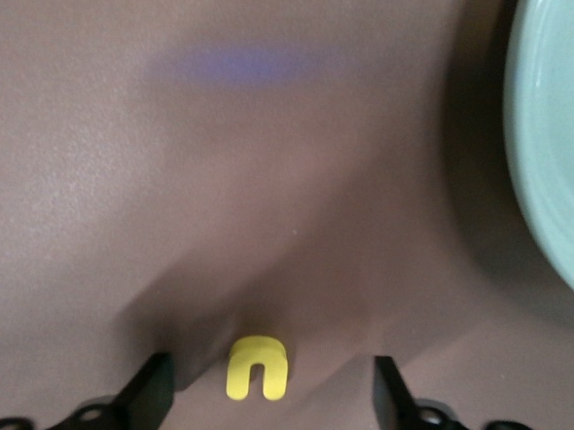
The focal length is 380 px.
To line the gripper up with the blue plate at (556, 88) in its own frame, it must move 11.2 cm up.
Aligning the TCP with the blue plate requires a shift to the right.
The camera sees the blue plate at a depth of 12.7 cm.
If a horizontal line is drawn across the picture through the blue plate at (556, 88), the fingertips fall below it.
